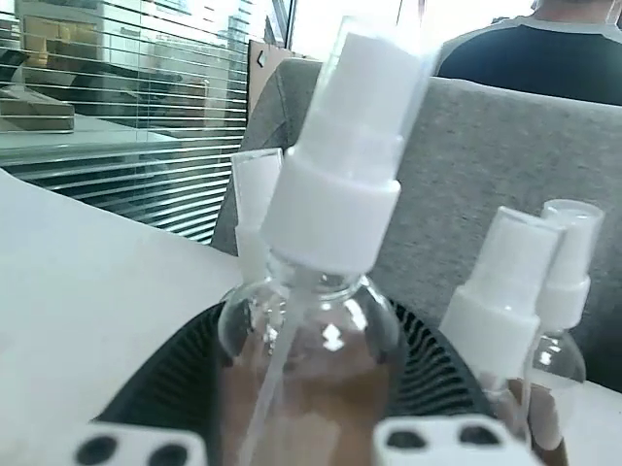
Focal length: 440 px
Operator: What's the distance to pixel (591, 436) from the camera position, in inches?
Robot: 10.5 inches
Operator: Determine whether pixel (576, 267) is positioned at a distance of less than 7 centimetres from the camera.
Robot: no
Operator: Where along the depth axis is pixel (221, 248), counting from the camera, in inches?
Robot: 18.7 inches
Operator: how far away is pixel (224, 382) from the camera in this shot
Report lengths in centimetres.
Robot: 9.9 centimetres
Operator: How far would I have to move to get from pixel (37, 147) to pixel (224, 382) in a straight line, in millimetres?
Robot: 802 millimetres
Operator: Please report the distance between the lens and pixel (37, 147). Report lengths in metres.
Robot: 0.737 metres
